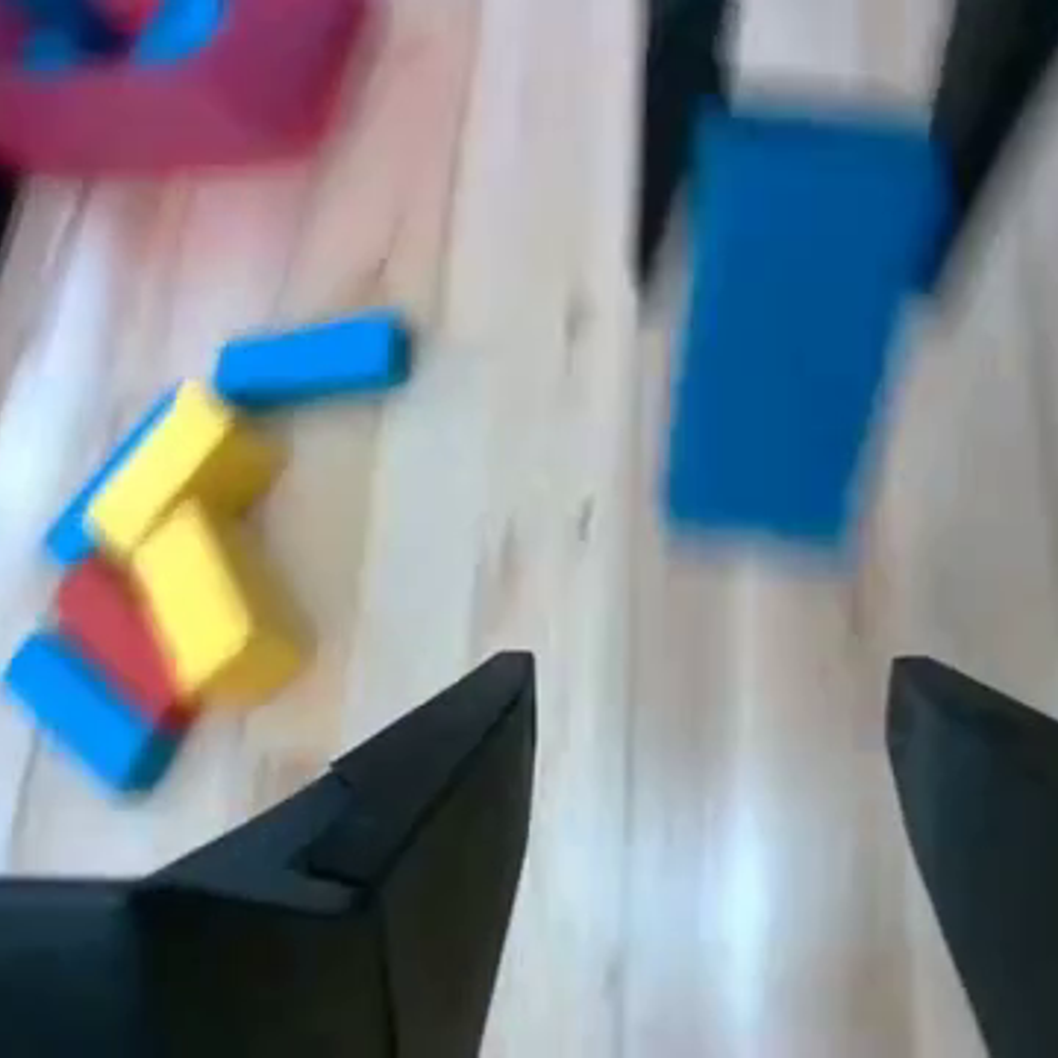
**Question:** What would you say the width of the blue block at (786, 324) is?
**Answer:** 1.1 in

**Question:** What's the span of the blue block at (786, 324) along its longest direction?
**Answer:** 2.3 in

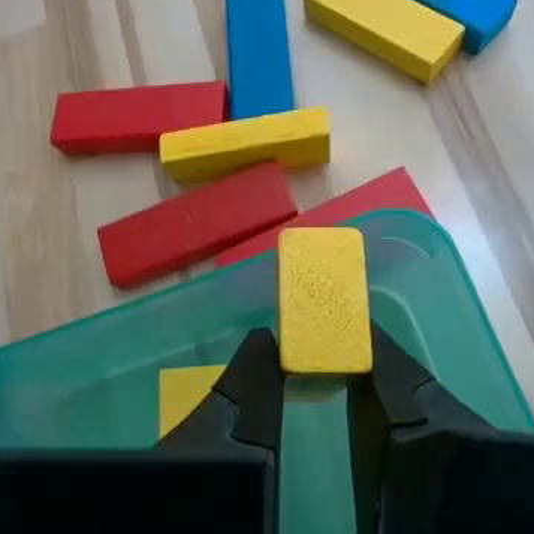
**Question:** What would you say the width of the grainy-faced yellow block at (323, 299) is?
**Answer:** 0.6 in

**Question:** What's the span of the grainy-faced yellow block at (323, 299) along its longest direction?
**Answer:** 1.0 in

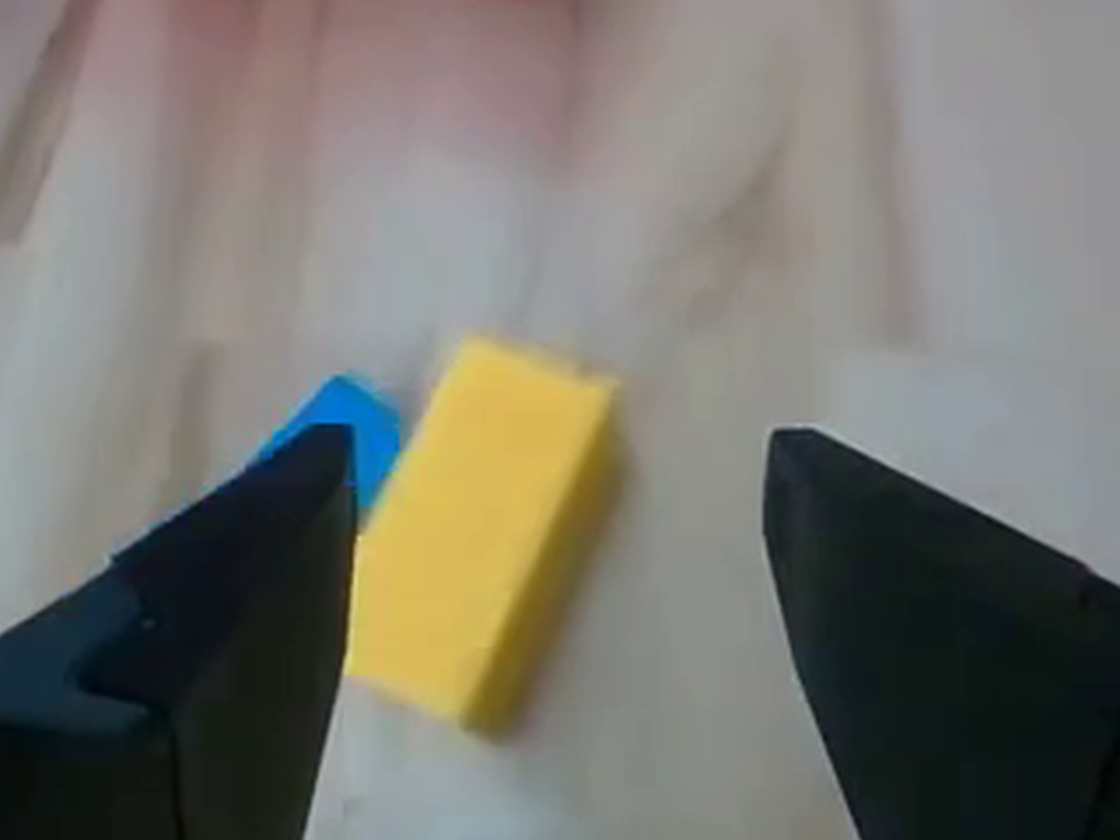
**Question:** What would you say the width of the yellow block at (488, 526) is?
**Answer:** 1.5 in

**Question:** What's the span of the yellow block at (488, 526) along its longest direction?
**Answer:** 2.5 in

